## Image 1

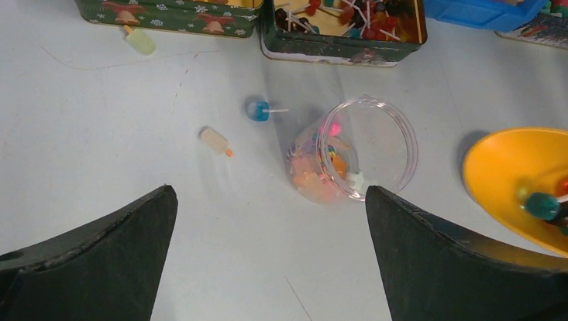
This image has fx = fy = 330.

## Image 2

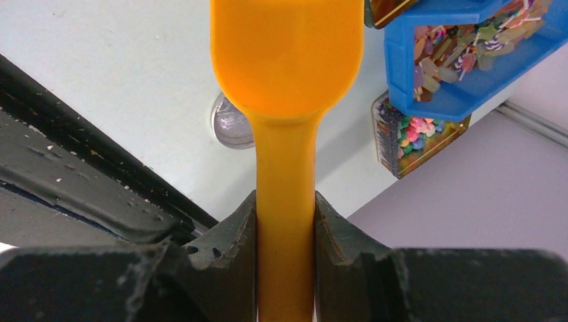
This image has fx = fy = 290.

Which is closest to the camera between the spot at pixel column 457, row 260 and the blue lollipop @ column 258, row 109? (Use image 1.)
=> The spot at pixel column 457, row 260.
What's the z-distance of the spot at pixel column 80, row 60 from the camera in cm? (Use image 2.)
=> 22.7cm.
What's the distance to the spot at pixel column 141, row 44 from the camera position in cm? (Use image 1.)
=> 31.7cm.
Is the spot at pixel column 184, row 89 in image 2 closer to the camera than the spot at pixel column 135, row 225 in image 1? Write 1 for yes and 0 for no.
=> 0
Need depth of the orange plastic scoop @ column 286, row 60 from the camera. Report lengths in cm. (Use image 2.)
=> 10.0cm.
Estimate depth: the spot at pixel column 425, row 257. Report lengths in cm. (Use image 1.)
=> 9.3cm.
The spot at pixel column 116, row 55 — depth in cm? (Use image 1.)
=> 31.1cm.
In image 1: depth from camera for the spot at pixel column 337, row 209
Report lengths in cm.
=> 35.2cm.
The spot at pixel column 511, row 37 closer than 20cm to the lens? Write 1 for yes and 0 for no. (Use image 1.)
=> 0
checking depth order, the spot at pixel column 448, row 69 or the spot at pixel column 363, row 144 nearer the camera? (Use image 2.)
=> The spot at pixel column 448, row 69.
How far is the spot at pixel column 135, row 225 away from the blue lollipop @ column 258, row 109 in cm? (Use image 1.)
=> 24.4cm.
